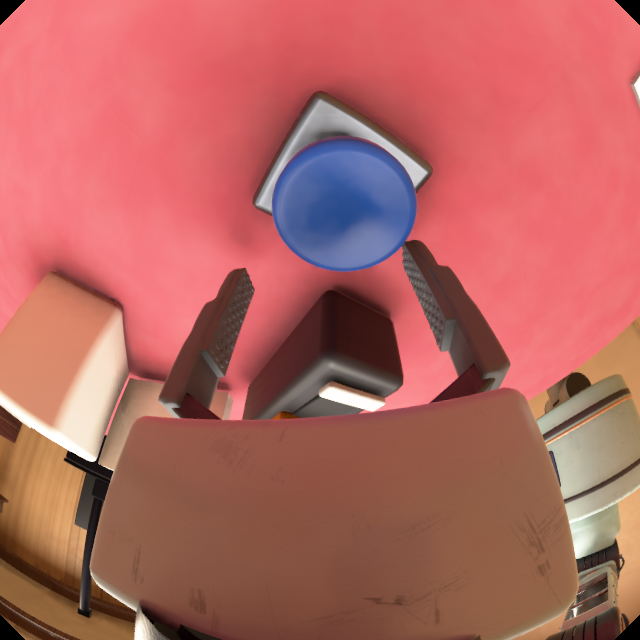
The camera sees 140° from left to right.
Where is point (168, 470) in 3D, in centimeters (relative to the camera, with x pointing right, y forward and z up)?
(-2.8, 3.8, -2.8)

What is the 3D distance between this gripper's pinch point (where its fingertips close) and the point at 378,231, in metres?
0.048

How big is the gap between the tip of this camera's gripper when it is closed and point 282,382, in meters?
0.082

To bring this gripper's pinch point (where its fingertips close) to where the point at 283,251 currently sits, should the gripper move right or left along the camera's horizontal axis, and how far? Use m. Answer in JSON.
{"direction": "left", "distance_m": 0.024}

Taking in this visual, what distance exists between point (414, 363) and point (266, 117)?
0.729 feet

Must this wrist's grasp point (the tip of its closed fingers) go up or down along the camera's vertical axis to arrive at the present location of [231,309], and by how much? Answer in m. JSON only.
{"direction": "down", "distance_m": 0.023}

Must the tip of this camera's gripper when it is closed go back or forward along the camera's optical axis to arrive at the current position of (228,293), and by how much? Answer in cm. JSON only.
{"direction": "back", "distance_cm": 1.8}

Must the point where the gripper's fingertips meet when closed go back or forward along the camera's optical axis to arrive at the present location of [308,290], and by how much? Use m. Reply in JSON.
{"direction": "forward", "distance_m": 0.041}

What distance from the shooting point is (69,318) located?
146 mm

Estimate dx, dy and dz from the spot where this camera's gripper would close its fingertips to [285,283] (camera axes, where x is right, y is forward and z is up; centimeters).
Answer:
(-2.5, 3.7, -0.4)

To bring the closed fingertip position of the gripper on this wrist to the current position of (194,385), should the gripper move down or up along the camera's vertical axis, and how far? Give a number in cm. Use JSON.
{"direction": "down", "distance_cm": 5.0}

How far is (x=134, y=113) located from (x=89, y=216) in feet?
0.279

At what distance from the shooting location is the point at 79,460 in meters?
1.490

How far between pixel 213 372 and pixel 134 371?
26.8 centimetres

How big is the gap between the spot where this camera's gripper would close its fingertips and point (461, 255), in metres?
0.090

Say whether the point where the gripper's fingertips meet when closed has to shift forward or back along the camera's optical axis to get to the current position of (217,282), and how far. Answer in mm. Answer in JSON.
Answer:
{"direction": "forward", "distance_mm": 38}

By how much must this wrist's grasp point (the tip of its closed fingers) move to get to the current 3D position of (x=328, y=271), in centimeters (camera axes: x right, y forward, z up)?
(0.3, 3.0, 0.3)

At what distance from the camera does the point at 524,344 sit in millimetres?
209

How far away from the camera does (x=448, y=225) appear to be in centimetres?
13.3

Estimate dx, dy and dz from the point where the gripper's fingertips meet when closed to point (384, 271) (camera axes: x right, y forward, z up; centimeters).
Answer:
(3.8, 2.8, 0.3)
